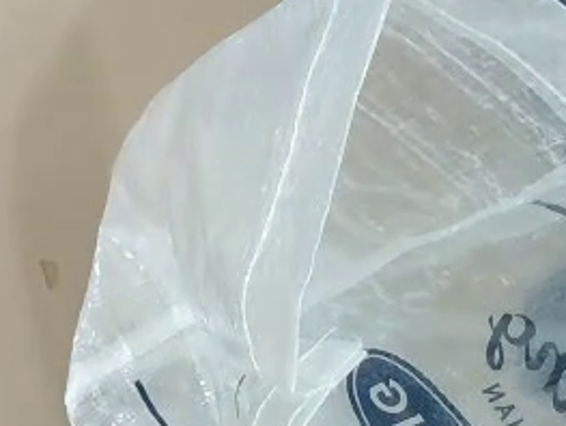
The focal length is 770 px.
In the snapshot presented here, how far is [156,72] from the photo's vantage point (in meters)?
0.388

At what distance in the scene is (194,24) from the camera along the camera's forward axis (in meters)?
0.403

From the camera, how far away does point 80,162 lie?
36.1 cm

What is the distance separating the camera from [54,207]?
0.349 meters
